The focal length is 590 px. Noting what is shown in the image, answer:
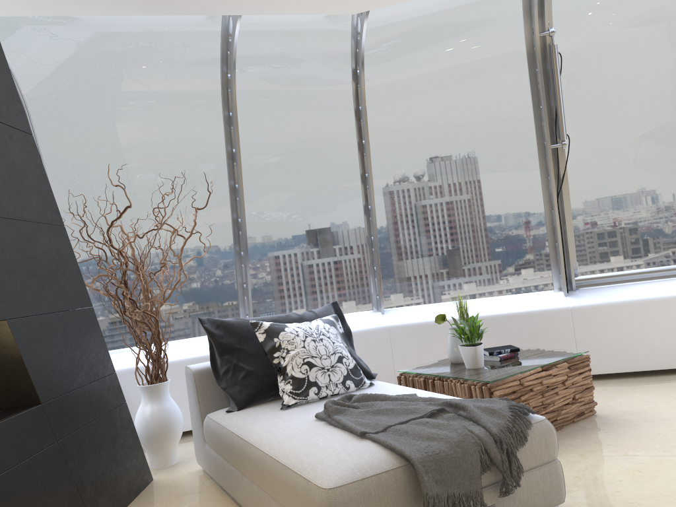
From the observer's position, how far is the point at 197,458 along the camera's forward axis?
12.6 ft

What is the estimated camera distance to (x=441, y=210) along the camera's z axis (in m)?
5.39

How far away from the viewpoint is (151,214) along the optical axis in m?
4.92

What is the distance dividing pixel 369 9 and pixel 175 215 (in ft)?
7.60

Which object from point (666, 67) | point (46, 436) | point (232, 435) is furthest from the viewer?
point (666, 67)

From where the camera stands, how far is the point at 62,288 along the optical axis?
9.66ft

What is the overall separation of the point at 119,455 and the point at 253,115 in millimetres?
2912

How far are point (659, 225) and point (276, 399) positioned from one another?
363cm

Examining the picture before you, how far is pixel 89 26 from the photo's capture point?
4211mm

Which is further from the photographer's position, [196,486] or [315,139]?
[315,139]

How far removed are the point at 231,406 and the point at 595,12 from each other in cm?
403

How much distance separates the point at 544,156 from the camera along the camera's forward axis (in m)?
5.02

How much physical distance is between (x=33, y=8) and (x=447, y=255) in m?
3.78

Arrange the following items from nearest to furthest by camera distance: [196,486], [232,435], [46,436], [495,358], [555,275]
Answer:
1. [46,436]
2. [232,435]
3. [196,486]
4. [495,358]
5. [555,275]

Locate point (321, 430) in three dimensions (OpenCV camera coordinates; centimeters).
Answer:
(-7, 82, 271)

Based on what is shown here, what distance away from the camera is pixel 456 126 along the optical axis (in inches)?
203

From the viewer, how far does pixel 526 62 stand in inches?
192

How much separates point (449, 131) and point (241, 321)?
8.64 feet

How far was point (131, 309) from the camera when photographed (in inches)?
152

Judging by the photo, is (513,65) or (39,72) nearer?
(39,72)

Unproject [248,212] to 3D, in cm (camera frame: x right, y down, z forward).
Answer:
(-79, -36, 518)

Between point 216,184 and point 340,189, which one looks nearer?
point 216,184

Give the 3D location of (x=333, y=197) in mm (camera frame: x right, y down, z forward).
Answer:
(-46, -520, 5393)
